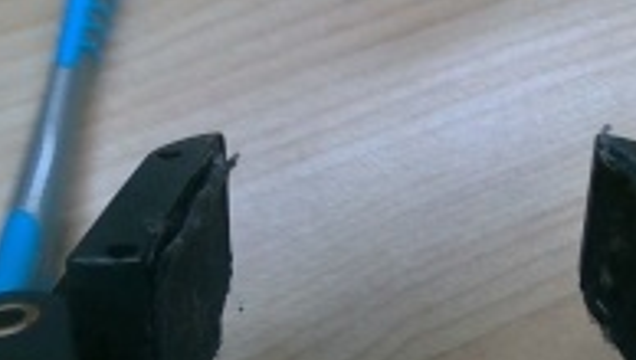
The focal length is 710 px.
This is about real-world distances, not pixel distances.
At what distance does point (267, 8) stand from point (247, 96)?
0.02 m

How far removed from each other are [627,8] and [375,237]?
3.18 inches

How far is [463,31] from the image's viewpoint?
155 millimetres

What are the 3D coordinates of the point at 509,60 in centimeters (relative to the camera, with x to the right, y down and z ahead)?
(4.2, -2.6, 15.2)

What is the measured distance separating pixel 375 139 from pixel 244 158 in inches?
1.05

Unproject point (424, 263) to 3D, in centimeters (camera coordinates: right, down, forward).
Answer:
(2.0, 1.6, 13.3)

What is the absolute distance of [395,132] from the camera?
5.71 inches

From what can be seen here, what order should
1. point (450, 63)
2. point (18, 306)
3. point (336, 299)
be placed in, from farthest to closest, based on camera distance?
1. point (450, 63)
2. point (336, 299)
3. point (18, 306)

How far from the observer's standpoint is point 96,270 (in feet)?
0.23

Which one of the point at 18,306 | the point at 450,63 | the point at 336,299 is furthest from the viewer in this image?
the point at 450,63

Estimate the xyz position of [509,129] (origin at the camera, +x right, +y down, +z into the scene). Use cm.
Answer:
(4.0, -1.1, 14.5)

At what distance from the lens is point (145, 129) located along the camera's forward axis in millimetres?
146

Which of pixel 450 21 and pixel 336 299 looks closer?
pixel 336 299

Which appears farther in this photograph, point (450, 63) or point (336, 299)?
point (450, 63)

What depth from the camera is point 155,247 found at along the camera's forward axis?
7.4 cm

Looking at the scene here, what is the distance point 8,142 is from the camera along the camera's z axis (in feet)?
0.47

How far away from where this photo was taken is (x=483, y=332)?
0.421ft

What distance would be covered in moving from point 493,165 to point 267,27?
0.06m

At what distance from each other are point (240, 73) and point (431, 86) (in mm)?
40

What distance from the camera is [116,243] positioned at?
7.4cm

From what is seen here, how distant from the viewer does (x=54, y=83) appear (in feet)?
0.45

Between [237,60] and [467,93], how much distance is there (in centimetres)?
4.9

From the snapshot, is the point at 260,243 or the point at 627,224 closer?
the point at 627,224
